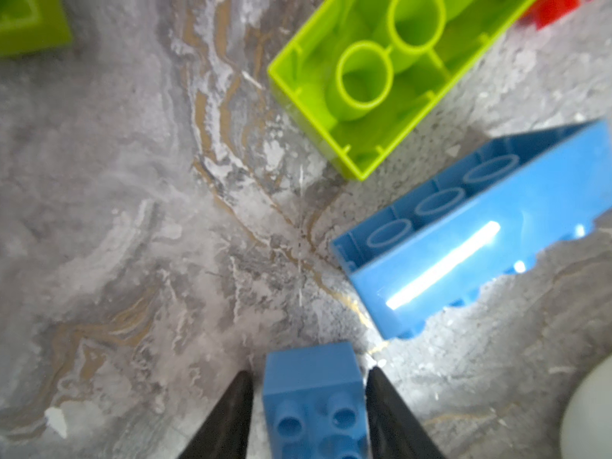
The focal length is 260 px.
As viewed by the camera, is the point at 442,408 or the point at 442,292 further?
the point at 442,408

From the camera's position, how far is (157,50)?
75mm

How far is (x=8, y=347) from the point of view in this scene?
0.089 m

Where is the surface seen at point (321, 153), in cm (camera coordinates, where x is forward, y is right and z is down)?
(8.3, 0.5, -2.2)

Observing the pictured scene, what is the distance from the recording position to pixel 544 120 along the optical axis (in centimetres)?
8.6

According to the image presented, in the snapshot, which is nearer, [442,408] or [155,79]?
[155,79]

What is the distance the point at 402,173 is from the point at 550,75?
55 millimetres

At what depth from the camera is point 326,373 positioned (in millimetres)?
79

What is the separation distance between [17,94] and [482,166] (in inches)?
5.37

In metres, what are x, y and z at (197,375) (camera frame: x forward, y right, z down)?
(0.095, -0.040, 0.051)

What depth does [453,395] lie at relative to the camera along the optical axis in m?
0.104

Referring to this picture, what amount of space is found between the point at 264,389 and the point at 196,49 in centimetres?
9.5

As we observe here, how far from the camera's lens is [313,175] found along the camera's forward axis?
0.084 meters

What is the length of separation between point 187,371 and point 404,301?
8.2 centimetres

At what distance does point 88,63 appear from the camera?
0.075 m

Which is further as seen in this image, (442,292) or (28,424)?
(28,424)

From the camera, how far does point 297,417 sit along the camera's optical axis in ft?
0.235

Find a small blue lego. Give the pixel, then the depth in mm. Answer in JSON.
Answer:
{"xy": [314, 396], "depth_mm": 75}
